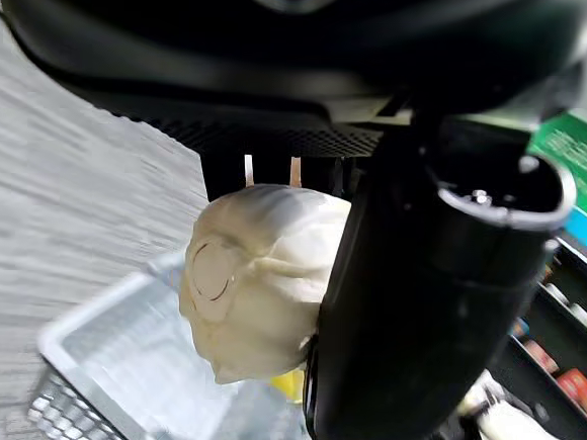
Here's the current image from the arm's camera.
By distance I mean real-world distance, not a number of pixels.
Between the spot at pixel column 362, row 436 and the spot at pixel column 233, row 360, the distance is 4.4cm.
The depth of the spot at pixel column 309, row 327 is 8.5cm.
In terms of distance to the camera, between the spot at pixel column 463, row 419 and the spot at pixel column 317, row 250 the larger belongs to the spot at pixel column 463, row 419.
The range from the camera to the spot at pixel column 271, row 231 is 9.7cm.
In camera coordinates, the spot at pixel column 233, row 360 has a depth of 9.5cm.
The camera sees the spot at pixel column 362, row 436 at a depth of 7.2cm.
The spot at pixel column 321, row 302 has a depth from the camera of 8.0cm.
